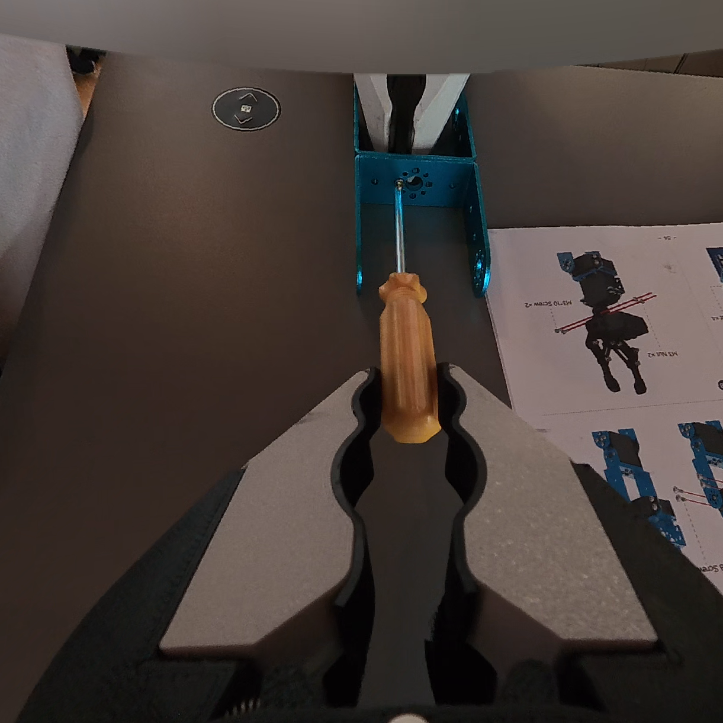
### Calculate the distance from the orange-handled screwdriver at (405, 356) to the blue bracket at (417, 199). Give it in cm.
12.5

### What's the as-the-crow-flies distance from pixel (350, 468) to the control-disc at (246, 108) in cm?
24.3

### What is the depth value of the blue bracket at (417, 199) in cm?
24.3

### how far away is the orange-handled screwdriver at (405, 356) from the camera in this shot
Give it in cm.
14.6

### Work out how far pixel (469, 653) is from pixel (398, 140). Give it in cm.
21.9

